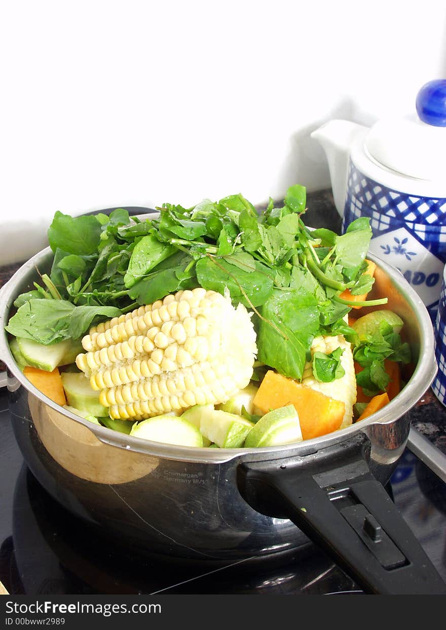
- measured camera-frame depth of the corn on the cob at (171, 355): 56.9 centimeters
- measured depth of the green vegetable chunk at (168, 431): 56.7 centimeters
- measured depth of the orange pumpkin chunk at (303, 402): 58.6 centimeters
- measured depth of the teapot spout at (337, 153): 82.4 centimeters
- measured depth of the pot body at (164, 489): 53.6 centimeters
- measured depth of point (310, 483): 51.8 centimeters
